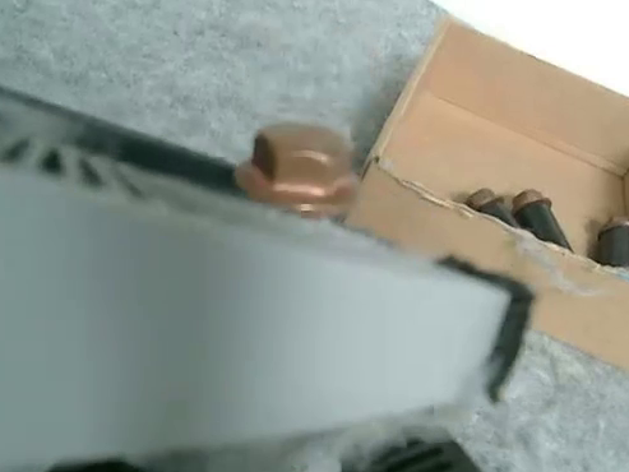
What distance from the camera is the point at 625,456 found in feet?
0.751

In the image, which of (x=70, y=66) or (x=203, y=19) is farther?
(x=203, y=19)

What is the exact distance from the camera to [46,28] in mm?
313

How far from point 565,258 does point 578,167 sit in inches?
5.97

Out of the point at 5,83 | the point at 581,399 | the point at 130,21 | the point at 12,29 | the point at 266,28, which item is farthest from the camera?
the point at 266,28

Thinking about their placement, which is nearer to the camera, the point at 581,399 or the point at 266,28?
the point at 581,399

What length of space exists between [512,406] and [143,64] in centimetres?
25.0

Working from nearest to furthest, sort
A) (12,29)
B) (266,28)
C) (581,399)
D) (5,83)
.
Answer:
(581,399) < (5,83) < (12,29) < (266,28)

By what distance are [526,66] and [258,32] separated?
164 mm

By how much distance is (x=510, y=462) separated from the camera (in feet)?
0.702

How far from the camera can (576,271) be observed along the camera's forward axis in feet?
0.749

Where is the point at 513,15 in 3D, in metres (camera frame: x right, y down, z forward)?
(0.149, -0.165, 0.437)

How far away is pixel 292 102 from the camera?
32.7 centimetres

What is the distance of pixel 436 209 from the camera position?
0.766 feet

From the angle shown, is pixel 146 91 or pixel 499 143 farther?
pixel 499 143

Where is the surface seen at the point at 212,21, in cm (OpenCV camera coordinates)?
(-6.4, -13.5, 36.1)

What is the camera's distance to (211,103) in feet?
1.009

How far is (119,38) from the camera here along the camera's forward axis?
0.324 meters

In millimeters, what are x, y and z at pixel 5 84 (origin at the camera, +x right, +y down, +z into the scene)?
(-149, -73, 277)

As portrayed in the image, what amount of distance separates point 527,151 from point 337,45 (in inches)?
5.49

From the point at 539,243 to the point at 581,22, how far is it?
10.24 inches

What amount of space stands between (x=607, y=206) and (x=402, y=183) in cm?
17.0

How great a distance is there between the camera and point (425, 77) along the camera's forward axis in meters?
0.329
